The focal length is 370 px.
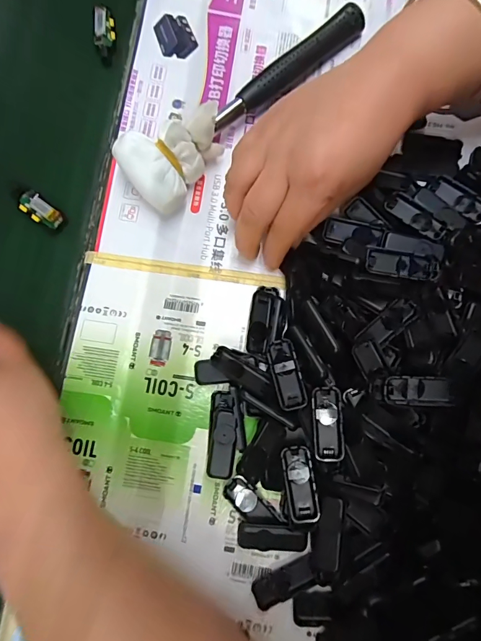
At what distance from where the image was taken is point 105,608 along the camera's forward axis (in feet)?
0.563

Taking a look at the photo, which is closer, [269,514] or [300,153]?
[300,153]

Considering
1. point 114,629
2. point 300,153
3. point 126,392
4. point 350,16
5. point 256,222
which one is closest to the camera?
point 114,629

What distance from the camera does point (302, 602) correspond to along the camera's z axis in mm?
241

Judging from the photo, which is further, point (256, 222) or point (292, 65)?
point (292, 65)

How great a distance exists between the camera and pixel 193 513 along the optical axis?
0.256 meters

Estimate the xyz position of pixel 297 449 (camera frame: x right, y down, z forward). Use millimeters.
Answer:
(37, 85, 247)

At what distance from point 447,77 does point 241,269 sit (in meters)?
0.172

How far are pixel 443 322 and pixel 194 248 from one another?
0.185 metres

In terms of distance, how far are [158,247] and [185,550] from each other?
21.6 centimetres

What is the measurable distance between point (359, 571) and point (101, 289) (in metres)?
0.262

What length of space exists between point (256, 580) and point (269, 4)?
459mm

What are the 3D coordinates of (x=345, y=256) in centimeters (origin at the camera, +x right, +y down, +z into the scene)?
(7.2, -4.4, 25.7)

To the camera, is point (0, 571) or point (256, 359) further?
point (256, 359)

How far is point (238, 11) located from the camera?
1.073ft

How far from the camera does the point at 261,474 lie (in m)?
0.257

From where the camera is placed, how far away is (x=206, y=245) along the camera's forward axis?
29.2 cm

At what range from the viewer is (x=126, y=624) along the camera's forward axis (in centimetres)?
17.3

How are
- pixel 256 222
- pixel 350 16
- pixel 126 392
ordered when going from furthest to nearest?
pixel 350 16 > pixel 126 392 > pixel 256 222

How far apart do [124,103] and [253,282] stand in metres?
0.184

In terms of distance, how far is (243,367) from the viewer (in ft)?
0.854

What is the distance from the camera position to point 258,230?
0.813 feet

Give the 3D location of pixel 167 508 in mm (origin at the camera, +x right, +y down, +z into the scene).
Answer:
(-50, 129, 258)
